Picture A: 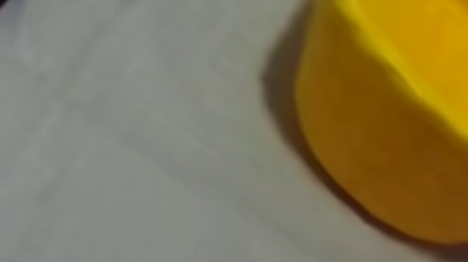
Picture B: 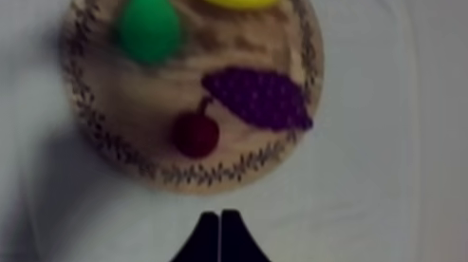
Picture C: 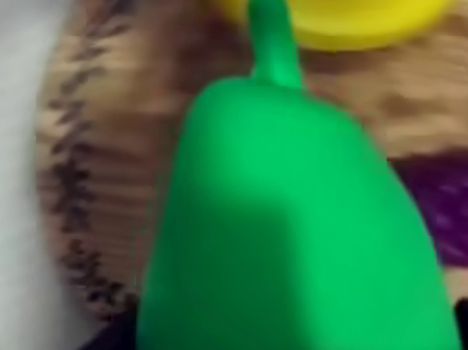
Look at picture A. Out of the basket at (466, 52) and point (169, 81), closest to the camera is point (169, 81).
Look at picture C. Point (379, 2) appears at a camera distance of 11.3 inches.
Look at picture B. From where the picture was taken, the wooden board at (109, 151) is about 14.1 inches away.
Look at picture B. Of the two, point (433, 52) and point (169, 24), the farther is point (433, 52).
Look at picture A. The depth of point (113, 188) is 11.4 inches.
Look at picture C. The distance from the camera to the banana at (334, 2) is 11.2 inches.
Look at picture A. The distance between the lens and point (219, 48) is 13.6 inches.
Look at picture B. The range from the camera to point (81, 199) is 14.2 inches.
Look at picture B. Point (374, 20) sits 19.3 inches from the camera.
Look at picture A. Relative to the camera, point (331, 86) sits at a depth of 10.8 inches.
